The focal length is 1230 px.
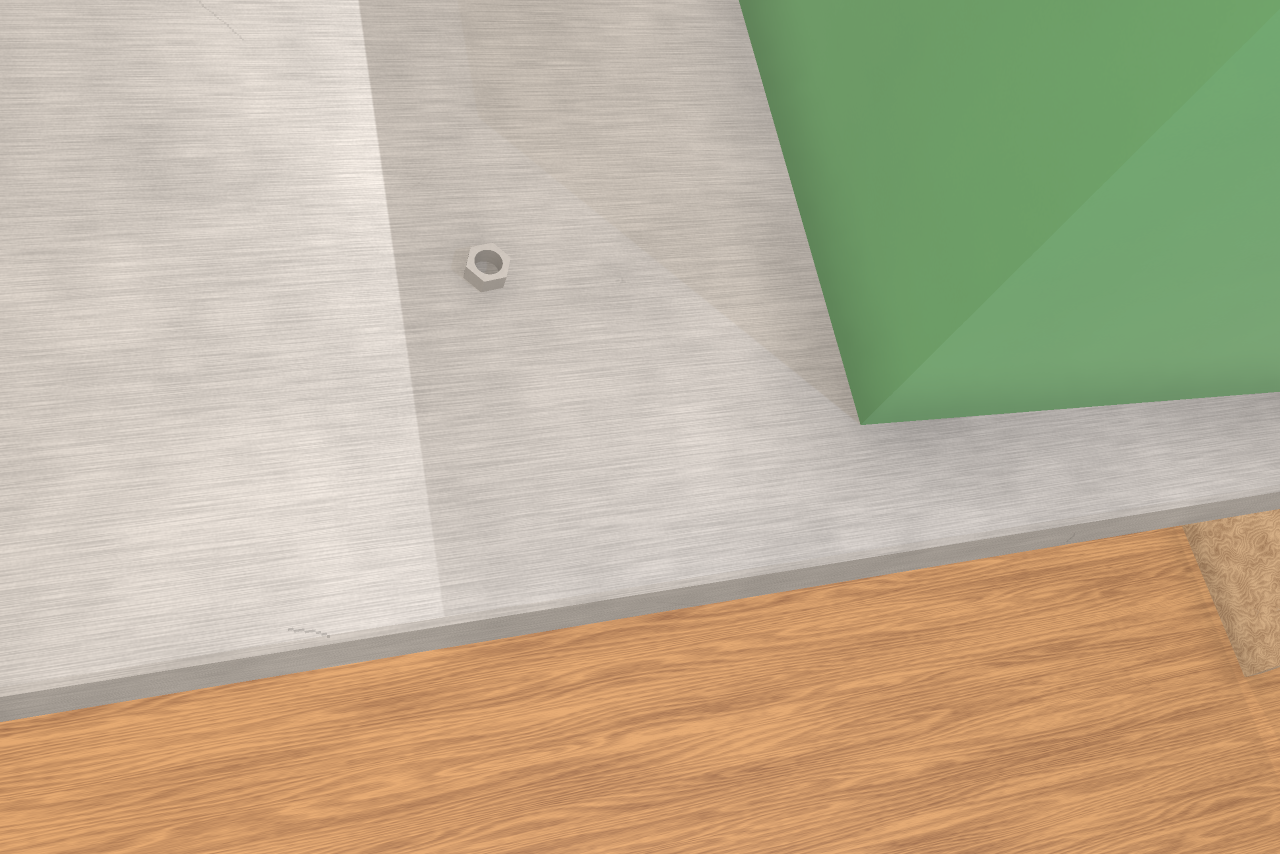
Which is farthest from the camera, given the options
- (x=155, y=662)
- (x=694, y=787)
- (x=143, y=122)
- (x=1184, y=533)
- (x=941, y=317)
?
(x=1184, y=533)

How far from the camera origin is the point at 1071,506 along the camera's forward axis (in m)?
0.411

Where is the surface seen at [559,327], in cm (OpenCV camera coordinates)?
(-2.5, -3.1, 38.7)

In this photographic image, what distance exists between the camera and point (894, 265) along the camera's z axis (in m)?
0.375

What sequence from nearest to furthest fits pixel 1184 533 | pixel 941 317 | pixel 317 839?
1. pixel 941 317
2. pixel 317 839
3. pixel 1184 533

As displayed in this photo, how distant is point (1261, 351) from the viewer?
1.354 feet

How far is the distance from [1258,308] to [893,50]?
0.137 meters

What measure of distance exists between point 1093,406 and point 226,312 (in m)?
0.290

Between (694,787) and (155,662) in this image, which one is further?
(694,787)

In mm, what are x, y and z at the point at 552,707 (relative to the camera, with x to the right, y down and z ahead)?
(-70, 225, 987)

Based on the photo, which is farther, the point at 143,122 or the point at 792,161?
the point at 792,161

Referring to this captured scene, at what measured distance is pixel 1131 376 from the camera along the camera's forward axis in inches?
16.15

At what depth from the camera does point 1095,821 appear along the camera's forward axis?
42.17 inches

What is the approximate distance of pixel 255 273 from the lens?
367mm

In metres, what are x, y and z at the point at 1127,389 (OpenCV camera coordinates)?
(0.167, -0.013, 0.421)

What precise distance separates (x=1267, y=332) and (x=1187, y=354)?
0.025 meters

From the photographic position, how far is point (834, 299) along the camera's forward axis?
413 mm

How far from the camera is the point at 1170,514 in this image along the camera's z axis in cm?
43.2

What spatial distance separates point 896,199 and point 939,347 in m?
0.049

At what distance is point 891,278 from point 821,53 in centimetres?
8.7

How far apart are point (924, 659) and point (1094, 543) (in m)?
0.233

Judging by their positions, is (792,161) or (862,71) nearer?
(862,71)

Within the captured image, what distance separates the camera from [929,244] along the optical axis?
356 millimetres
